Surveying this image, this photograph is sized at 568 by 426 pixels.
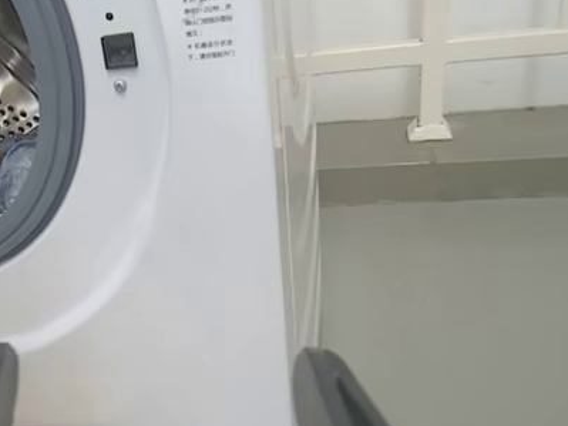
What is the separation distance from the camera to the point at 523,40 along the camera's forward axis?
3.927 ft

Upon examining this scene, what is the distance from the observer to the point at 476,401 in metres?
0.78

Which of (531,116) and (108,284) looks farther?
(531,116)

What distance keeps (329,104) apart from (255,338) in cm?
79.5

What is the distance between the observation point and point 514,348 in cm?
86.6

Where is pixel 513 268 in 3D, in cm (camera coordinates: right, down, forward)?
(30.4, 7.8, 103.9)

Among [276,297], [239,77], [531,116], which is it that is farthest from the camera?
[531,116]

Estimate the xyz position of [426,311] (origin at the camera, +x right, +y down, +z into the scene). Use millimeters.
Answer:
(175, 126, 946)

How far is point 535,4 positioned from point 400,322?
0.59 meters

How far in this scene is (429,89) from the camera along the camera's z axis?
3.894 ft

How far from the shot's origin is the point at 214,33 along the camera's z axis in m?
0.41

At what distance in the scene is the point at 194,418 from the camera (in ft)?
1.77

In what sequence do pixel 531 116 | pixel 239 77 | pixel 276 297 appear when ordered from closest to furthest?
pixel 239 77 < pixel 276 297 < pixel 531 116

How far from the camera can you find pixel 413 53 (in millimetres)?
1149

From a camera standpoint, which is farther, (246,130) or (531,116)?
(531,116)

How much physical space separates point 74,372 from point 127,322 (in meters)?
0.07

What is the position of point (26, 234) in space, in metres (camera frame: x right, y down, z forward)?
(-0.192, 0.016, 0.505)

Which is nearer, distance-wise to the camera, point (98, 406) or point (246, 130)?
point (246, 130)

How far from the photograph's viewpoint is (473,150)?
48.18 inches

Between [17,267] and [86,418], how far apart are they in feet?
0.46

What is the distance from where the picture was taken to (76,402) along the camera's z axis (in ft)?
1.80

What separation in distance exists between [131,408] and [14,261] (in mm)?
150

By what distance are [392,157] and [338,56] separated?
0.19m
